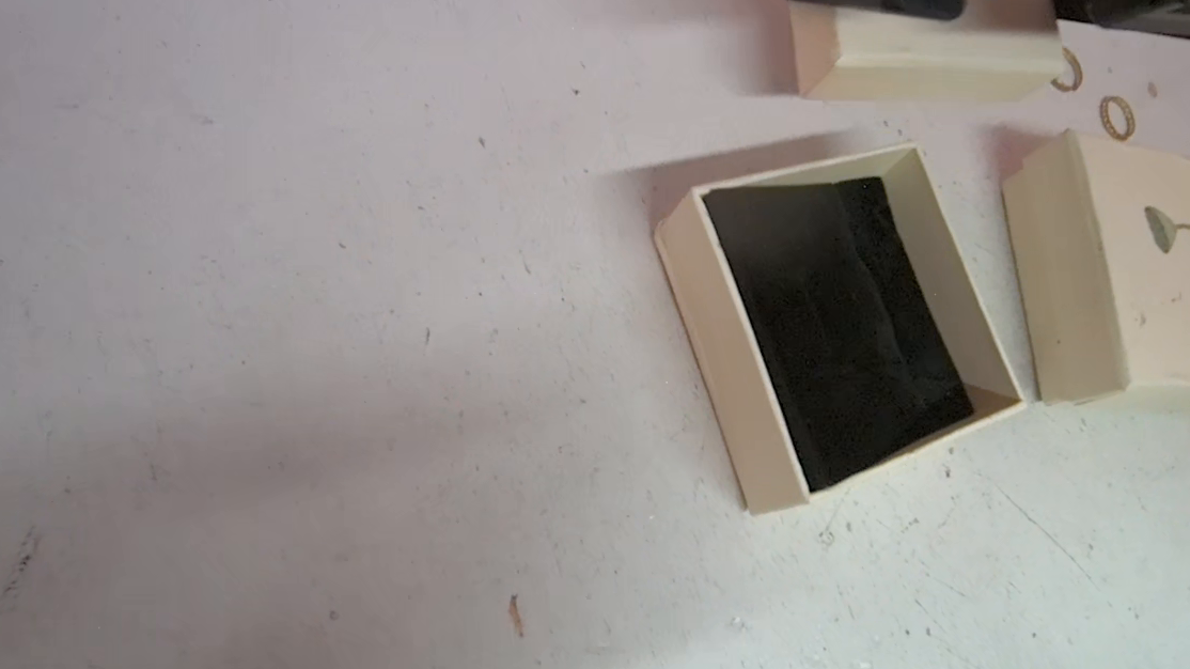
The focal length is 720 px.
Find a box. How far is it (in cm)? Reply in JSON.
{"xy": [838, 326], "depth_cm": 21.5}
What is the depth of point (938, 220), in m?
0.232
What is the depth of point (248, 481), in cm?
16.9
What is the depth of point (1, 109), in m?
0.171
